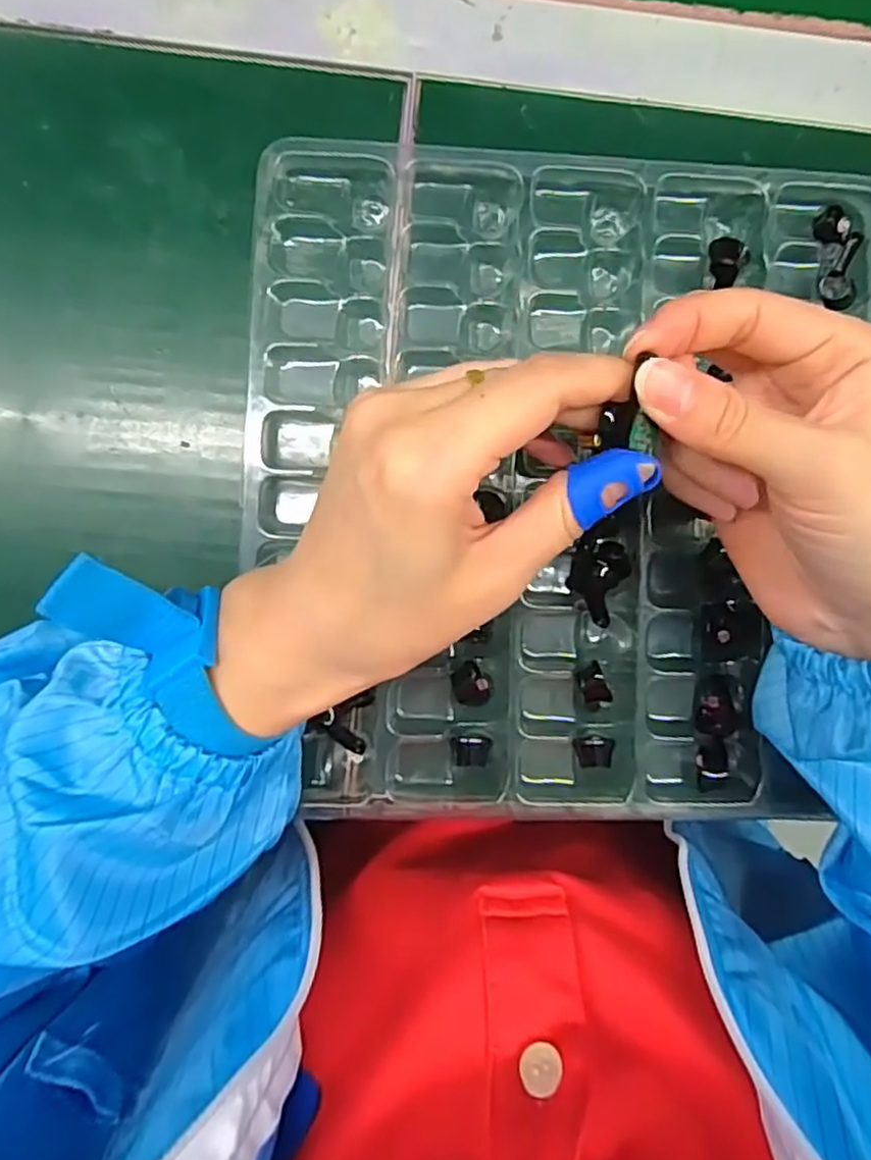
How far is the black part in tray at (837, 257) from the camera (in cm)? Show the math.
Edges: (836, 203), (844, 312)
Actual size ≈ 4.5 cm
Size in pixels = √((844 − 836)² + (312 − 203)²) = 109 px
Focal length ≈ 690 px
Depth = focal length × actual size ÷ size in pixels = 690 × 4.5 ÷ 109 = 28.5 cm
